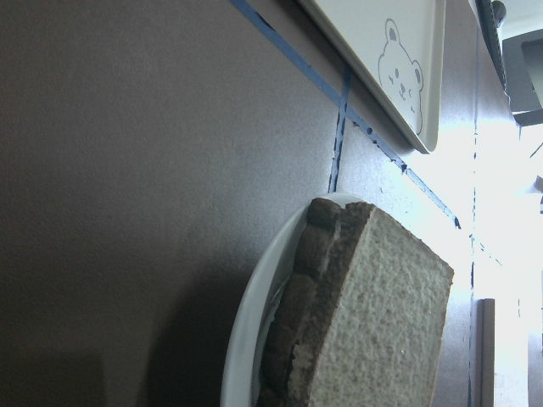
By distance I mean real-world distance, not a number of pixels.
The spot at pixel (376, 119) is how far from the spot at pixel (473, 308)? Tell me briefly.
=> It's about 388 millimetres.
Tell me if the spot at pixel (283, 238) is nearer to the camera than 300 millimetres.
=> yep
Which lies at the greater depth: the spot at pixel (430, 239) or the spot at pixel (376, 119)? Tell me briefly.
=> It's the spot at pixel (430, 239).
How far away does the spot at pixel (297, 110) sit from the point where this was shot? Tell me briefly.
=> Around 253 millimetres.
Where along the depth axis is the spot at pixel (187, 297), counting from the camera? Tell me briefly.
=> 176 millimetres from the camera.
